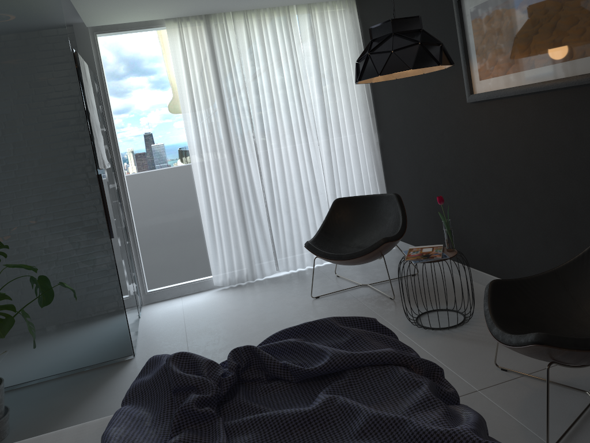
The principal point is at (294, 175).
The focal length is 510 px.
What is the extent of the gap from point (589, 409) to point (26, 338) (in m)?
3.19

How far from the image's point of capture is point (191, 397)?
1.53 m

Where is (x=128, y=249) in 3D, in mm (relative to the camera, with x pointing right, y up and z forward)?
(-1453, -641, 4448)

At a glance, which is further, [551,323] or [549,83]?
[549,83]

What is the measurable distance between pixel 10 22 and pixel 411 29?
8.14 feet

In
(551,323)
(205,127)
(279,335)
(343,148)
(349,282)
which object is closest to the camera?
(279,335)

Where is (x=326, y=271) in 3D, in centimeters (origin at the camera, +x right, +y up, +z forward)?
(30, -89, 475)

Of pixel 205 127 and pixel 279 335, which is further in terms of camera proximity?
pixel 205 127

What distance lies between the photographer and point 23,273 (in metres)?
3.28

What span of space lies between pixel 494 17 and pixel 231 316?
9.22ft

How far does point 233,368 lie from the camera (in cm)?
167

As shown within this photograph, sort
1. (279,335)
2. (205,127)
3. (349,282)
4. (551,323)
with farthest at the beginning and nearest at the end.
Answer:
(205,127), (349,282), (551,323), (279,335)

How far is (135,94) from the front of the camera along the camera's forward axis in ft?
15.1

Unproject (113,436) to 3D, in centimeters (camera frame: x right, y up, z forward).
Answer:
(-49, -71, 138)

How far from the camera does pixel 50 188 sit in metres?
3.30

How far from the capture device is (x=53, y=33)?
326 centimetres

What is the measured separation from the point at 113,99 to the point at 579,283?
385 cm

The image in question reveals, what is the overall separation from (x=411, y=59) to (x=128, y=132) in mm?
2792

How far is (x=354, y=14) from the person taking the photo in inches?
194

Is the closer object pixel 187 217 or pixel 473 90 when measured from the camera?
pixel 473 90

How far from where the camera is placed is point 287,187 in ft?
16.0

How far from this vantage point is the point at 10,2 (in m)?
3.19

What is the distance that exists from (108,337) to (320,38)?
3.20 metres
